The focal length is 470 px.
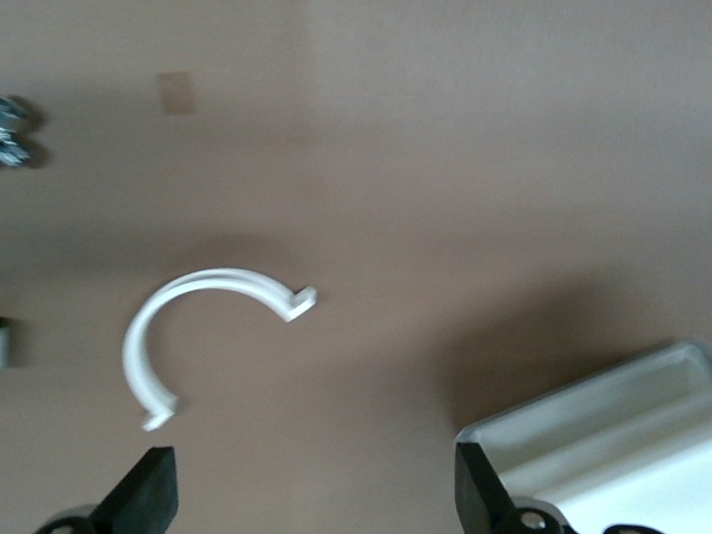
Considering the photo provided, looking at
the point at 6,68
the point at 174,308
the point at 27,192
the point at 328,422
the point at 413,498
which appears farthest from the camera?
the point at 413,498

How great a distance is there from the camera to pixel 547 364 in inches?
19.63

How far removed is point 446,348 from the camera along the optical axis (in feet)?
1.547

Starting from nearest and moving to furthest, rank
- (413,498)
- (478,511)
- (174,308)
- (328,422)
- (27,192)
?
1. (478,511)
2. (27,192)
3. (174,308)
4. (328,422)
5. (413,498)

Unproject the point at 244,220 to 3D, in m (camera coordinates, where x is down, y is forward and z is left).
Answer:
(-0.038, 0.392, 0.093)

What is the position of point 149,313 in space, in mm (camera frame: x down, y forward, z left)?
(39, 394, 175)

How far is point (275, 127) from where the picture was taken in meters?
0.368

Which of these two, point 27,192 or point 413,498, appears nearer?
point 27,192

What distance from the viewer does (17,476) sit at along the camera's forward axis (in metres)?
0.451

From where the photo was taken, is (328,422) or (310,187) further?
(328,422)

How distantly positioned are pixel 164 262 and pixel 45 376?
15.9cm

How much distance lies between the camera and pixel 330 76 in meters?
0.361

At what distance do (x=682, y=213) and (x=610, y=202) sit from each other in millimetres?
79

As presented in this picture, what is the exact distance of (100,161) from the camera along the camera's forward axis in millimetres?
358

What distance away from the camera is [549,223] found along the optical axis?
436 millimetres

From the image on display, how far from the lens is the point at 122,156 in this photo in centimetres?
35.9

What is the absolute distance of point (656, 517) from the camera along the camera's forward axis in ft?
1.241

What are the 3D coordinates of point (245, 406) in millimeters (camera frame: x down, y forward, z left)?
(139, 461, 110)

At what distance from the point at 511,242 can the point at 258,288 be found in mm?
234

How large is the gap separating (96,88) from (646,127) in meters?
0.450

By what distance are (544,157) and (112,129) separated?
0.352 metres

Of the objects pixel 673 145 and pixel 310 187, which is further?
pixel 673 145

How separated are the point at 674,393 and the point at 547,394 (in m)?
0.130
